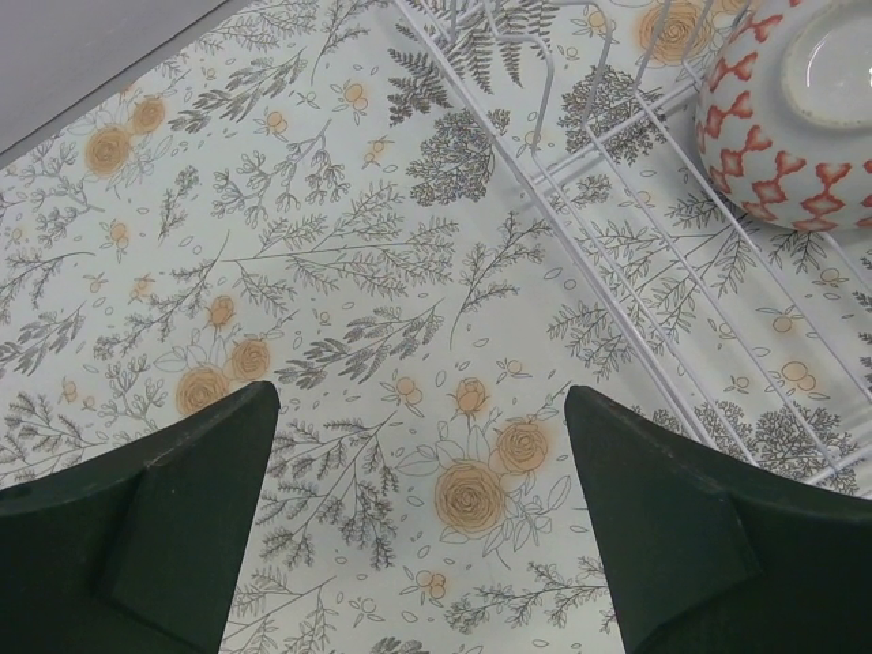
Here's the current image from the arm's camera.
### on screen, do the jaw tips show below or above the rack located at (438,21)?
below

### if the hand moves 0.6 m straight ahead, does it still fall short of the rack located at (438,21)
nope

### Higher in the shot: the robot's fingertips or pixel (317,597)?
the robot's fingertips

